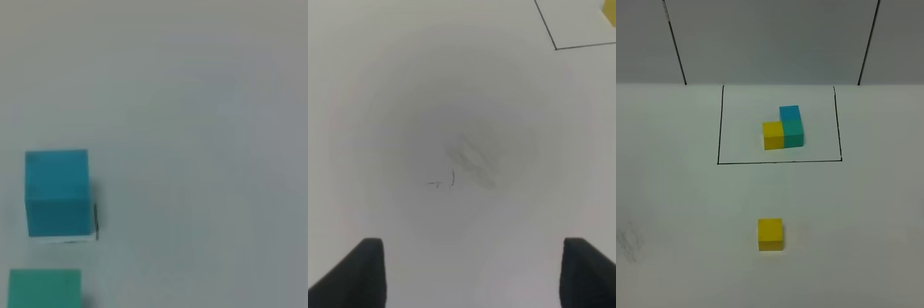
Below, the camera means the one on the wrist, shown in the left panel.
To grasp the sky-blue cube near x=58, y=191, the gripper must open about 0.041 m.
